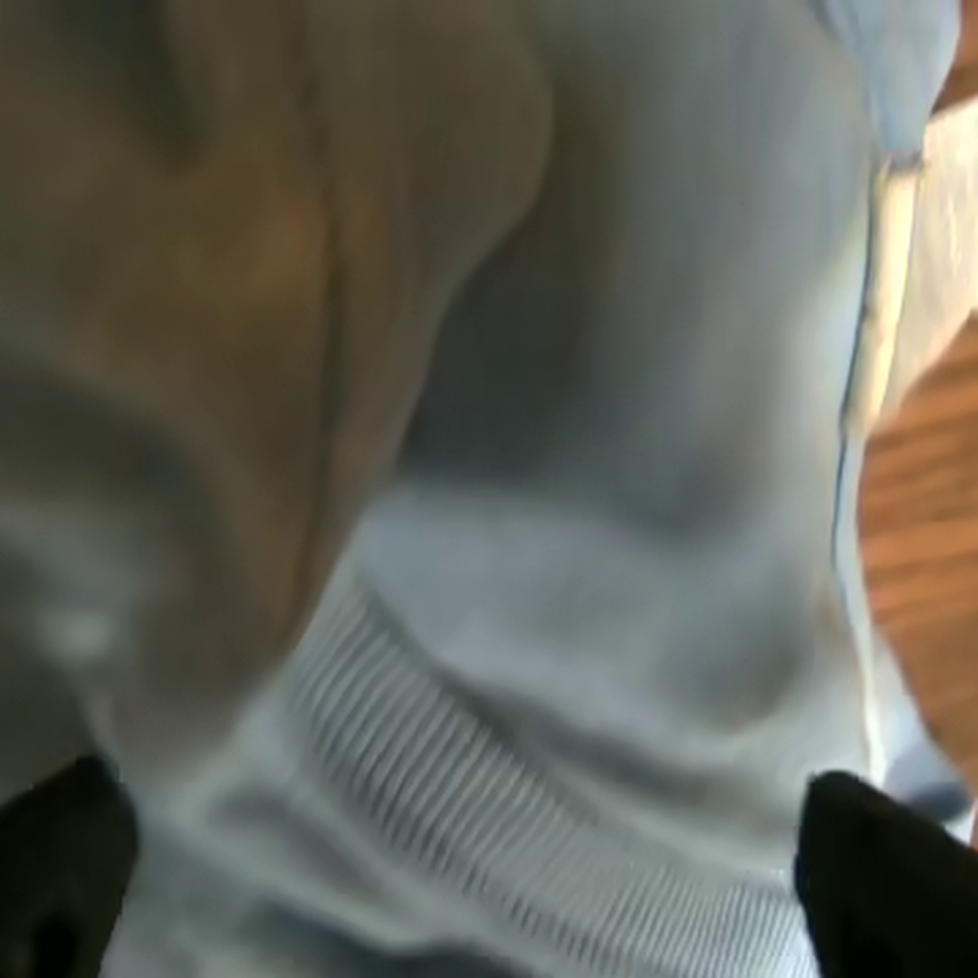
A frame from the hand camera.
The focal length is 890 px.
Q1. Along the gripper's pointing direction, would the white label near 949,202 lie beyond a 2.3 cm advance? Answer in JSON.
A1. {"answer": true}

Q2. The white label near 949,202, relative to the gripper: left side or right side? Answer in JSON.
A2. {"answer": "right"}

